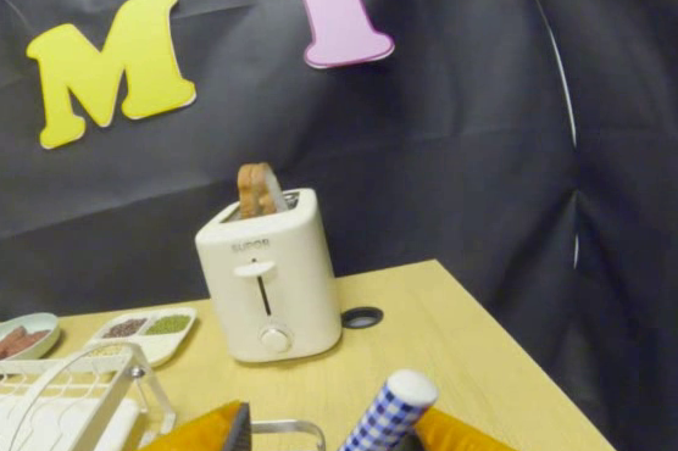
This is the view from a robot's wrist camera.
[request] Teleop here, how wide is the cream two-slot toaster so I can set the jaws (cm)? Tell me briefly.
[reply] 12.1 cm or so.
[request] Which is farther out, the cream two-slot toaster or the light wooden counter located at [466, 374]? Tell me briefly.
[reply] That would be the cream two-slot toaster.
